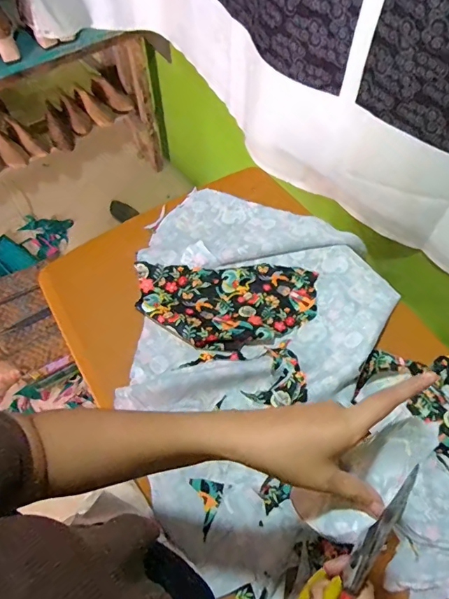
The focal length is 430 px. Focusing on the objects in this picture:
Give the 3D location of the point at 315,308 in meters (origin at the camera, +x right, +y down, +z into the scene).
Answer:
(0.147, 0.014, 0.700)

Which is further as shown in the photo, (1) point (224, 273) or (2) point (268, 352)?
(1) point (224, 273)

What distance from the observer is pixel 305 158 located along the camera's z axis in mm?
893

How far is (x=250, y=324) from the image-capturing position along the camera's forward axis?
666 millimetres

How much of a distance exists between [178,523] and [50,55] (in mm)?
1201

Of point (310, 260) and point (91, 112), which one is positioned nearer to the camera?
point (310, 260)

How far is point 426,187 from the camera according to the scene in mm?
742

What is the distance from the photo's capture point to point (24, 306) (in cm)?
119.0

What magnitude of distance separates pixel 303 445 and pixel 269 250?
46.8 cm

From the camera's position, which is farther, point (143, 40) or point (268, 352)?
point (143, 40)

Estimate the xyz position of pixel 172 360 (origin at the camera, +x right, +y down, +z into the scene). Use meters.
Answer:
(-0.079, 0.092, 0.656)

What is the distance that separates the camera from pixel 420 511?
544 millimetres

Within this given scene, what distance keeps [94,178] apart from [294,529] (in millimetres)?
1543

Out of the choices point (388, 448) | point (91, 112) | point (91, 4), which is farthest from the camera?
point (91, 112)

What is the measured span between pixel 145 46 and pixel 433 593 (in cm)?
143.7

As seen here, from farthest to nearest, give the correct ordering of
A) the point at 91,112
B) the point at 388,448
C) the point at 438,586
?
the point at 91,112 → the point at 438,586 → the point at 388,448

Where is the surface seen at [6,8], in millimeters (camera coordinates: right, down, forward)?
(-605, -810, 1199)

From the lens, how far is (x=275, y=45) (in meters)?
0.745

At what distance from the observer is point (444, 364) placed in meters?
0.656

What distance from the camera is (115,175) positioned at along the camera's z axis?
1.731 metres

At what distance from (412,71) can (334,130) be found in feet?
0.638

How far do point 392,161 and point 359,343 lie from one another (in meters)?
0.342

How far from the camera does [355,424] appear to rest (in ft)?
0.998
